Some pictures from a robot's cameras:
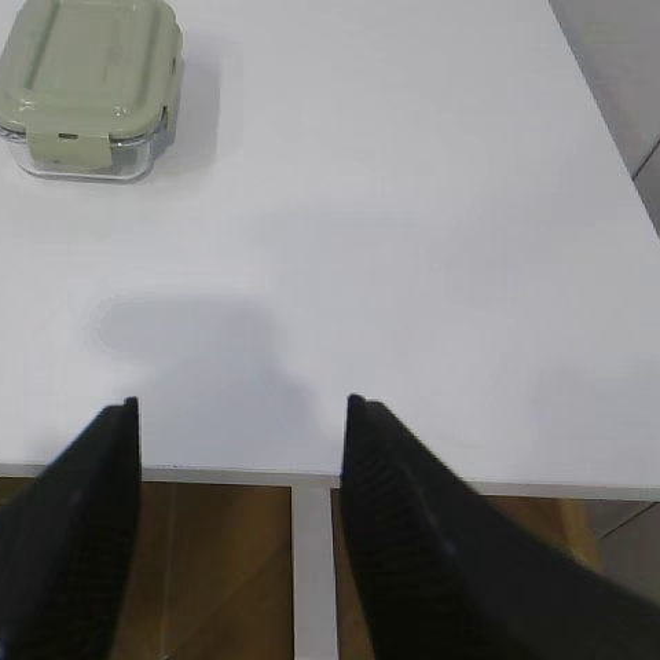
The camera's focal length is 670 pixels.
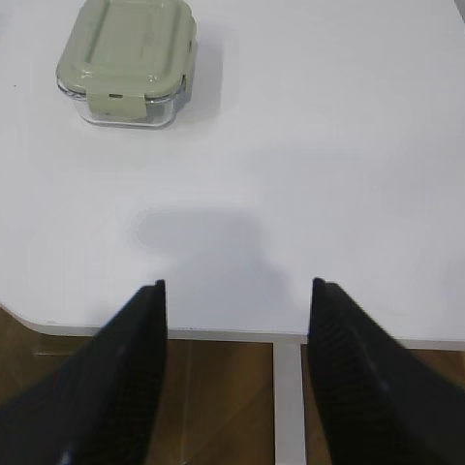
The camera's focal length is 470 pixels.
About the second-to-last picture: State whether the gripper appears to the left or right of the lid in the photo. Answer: right
